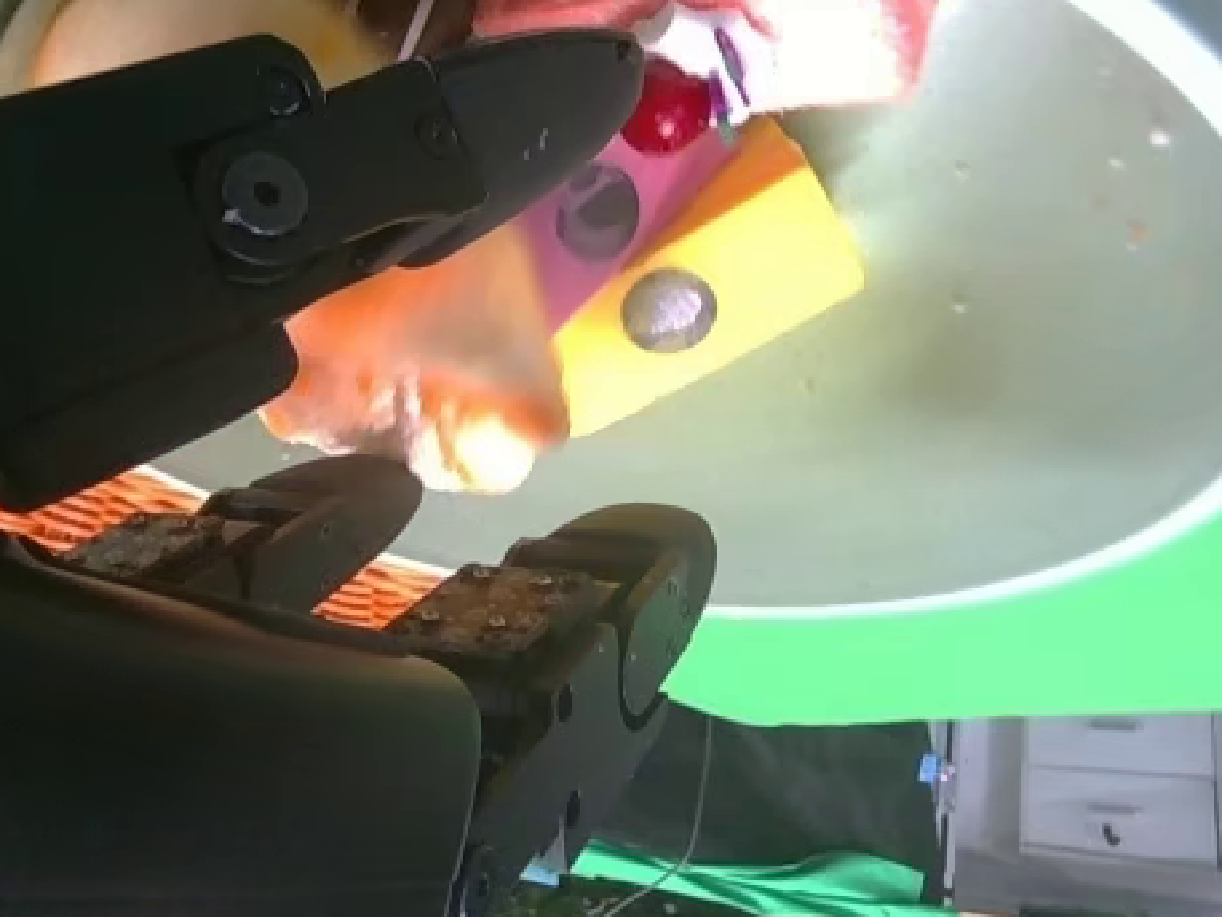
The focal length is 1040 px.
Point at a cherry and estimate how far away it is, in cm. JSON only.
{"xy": [677, 110], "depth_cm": 15.4}
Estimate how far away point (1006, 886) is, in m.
1.927
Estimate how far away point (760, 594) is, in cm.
21.1
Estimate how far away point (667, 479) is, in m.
0.226
